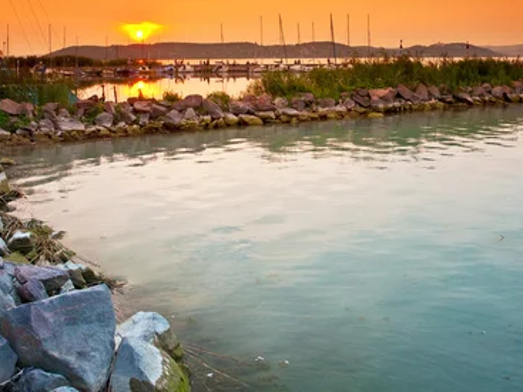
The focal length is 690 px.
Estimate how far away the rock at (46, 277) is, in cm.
519.9
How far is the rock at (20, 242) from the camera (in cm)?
678.5
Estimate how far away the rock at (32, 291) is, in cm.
486.7
